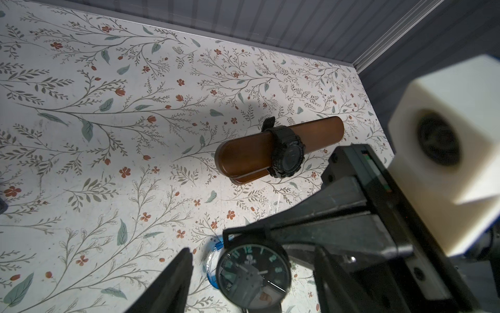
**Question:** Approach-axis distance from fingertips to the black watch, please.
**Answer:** 0.142 metres from the fingertips.

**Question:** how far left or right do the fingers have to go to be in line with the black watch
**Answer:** About 0.049 metres to the right, I think.

